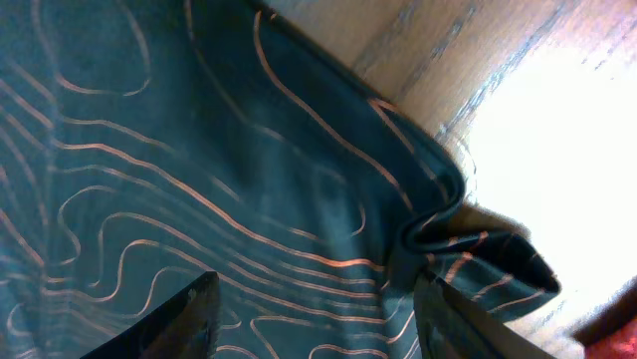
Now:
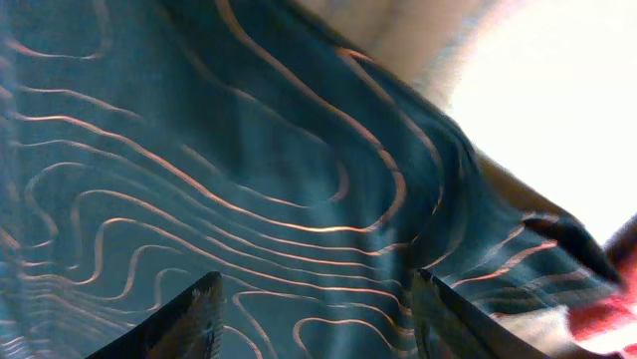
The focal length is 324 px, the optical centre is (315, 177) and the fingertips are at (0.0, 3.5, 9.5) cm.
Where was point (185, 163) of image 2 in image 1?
[212, 192]
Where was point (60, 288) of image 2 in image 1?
[79, 304]
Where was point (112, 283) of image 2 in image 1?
[131, 301]
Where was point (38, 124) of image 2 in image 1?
[75, 152]
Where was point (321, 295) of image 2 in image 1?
[337, 324]
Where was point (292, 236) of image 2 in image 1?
[313, 267]
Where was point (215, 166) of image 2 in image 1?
[240, 196]
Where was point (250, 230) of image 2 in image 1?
[271, 259]
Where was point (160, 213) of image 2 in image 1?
[184, 238]
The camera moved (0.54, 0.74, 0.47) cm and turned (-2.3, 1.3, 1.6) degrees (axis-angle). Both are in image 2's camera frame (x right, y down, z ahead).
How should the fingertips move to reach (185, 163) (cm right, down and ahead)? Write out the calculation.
Same point in image 1: (212, 192)
Lens distortion: small
Corrected for the turn = (212, 192) rotated by (2.3, -1.3, -1.6) degrees = (204, 182)
Shift in x = 204 - 185 = 19 px
Pixels from centre = 204 - 315 = -111 px
Depth = (focal length * move right - pixels from centre * move ahead) / shift = (324 * 0.54 - (-111) * 0.47) / 19 = (174.96 - (-52.17)) / 19 = 227.13 / 19 = 12.0 cm
Right of the camera = (x - centre x) * depth / focal length = (185 - 315) * 12.0 / 324 = -4.8 cm
Down from the camera = (y - centre y) * depth / focal length = (163 - 177) * 12.0 / 324 = -0.5 cm
Offset = (right, down, depth) - fingertips = (-4.8, -0.5, 12.0) - (0.0, 3.5, 9.5) = (-4.8, -4.0, 2.5) cm
Would the fingertips close on that exact spot? no
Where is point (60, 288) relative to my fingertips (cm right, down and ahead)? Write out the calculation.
Same point in image 1: (79, 304)
Lens distortion: small
Corrected for the turn = (79, 304) rotated by (2.3, -1.3, -1.6) degrees = (75, 298)
Shift in x = 75 - 60 = 15 px
Pixels from centre = 75 - 315 = -240 px
Depth = (focal length * move right - pixels from centre * move ahead) / shift = (324 * 0.54 - (-240) * 0.47) / 15 = (174.96 - (-112.8)) / 15 = 287.76 / 15 = 19.2 cm
Right of the camera ≈ -15.3 cm
Down from the camera ≈ 6.6 cm
Offset = (right, down, depth) - fingertips = (-15.3, 6.6, 19.2) - (0.0, 3.5, 9.5) = (-15.3, 3.1, 9.7) cm
Would the fingertips close on that exact spot? no
